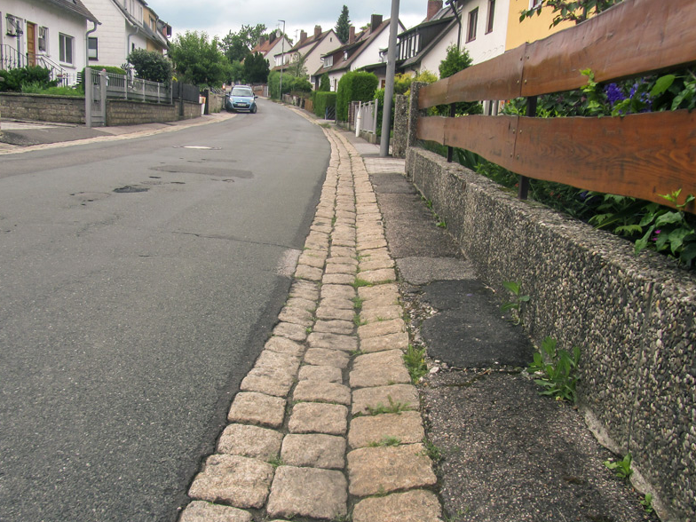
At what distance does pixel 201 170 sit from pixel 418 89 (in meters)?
4.17

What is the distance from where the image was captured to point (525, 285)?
3.46 meters

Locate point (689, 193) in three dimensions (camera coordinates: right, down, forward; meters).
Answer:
(1.17, -0.23, 2.19)

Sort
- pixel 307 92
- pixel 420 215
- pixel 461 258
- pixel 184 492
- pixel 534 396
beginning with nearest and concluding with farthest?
1. pixel 184 492
2. pixel 534 396
3. pixel 461 258
4. pixel 420 215
5. pixel 307 92

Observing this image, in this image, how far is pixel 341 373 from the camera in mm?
3353

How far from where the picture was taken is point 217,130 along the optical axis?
77.7ft

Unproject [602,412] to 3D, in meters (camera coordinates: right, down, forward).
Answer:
(0.98, 0.58, 2.46)

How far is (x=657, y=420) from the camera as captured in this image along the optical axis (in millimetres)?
2023

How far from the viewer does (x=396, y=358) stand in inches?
135

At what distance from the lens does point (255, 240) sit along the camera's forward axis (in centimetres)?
601

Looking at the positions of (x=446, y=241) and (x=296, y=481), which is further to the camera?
(x=446, y=241)

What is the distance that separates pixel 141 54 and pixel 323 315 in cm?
3067

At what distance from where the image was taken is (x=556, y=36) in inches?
150

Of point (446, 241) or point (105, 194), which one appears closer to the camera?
point (446, 241)

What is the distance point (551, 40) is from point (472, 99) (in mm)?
2257

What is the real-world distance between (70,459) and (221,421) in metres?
0.62

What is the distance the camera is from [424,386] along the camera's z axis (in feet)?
9.97

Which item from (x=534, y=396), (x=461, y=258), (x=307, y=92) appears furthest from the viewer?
(x=307, y=92)

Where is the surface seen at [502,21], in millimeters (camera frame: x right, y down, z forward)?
(5849, -9093, 24234)

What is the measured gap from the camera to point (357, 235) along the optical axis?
6.74 metres

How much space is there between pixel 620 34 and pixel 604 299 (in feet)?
4.27

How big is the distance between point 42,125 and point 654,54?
64.4ft

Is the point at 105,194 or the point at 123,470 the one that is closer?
the point at 123,470
